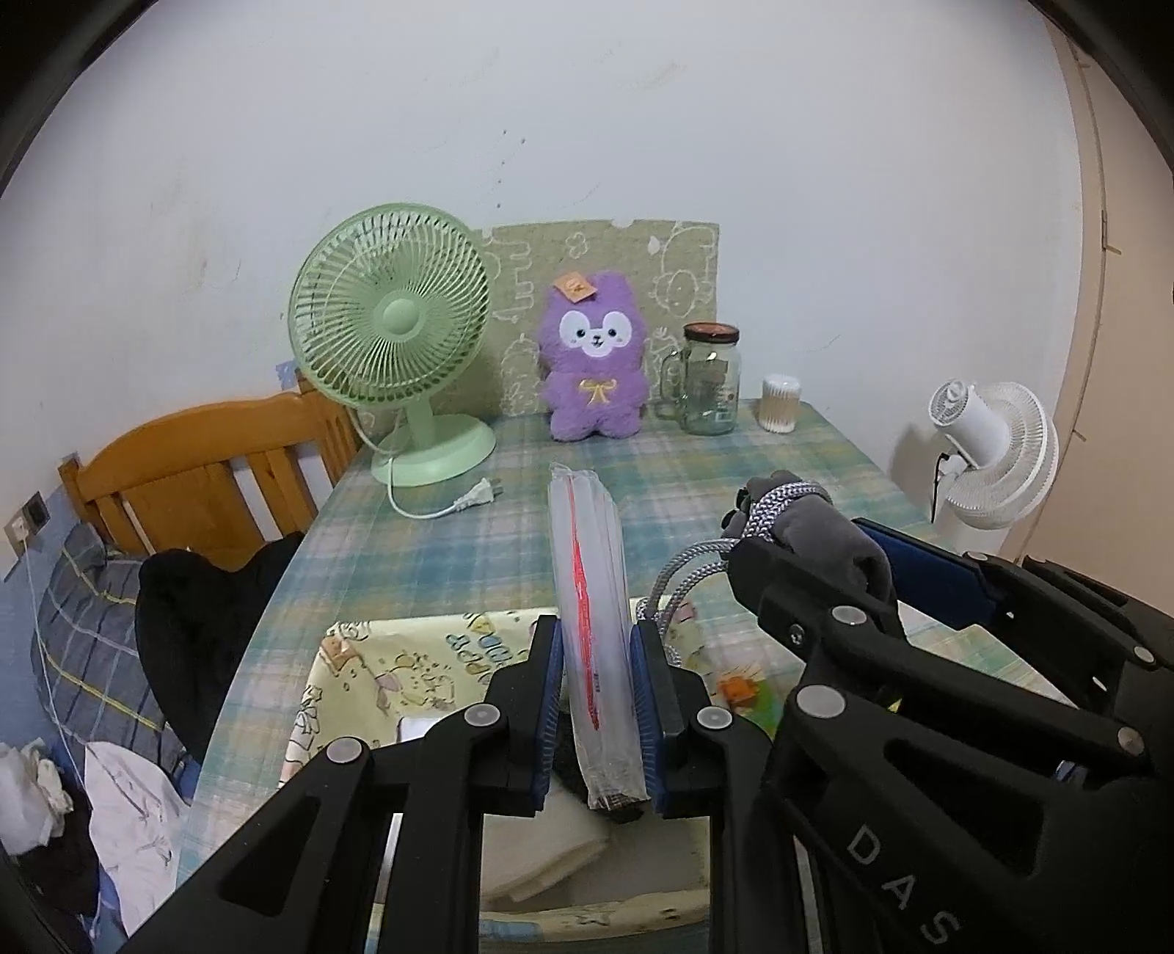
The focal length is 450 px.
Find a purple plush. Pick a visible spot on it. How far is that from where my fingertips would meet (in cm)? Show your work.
Where the fingertips would meet: pixel (590, 631), depth ≈ 13.1 cm
Purple plush: pixel (588, 343), depth ≈ 52.6 cm
Ahead = object depth − fingertip depth = 52.6 − 13.1 = 39.5 cm
Right of the fingertips ≈ -0.3 cm
Down from the fingertips ≈ -24.3 cm
Total distance = √(ahead² + right² + down²) = √(39.5² + (-0.3)² + (-24.3)²) = 46.4 cm
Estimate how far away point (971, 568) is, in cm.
8.5
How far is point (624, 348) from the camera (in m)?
0.535
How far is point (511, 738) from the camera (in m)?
0.073
